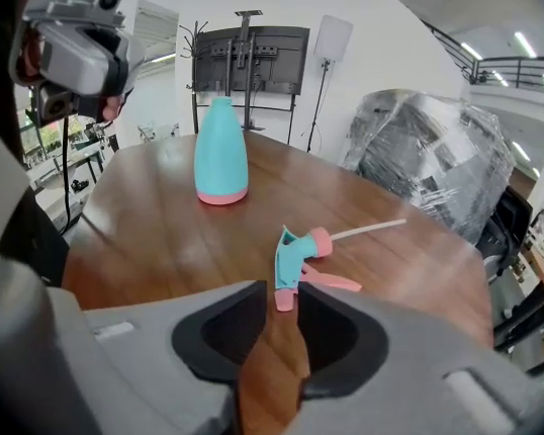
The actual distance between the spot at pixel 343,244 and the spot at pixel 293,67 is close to 1.60 m.
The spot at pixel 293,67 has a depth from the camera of 0.99 m.
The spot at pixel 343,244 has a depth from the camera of 0.18 m.
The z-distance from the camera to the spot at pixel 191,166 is 0.31 m.
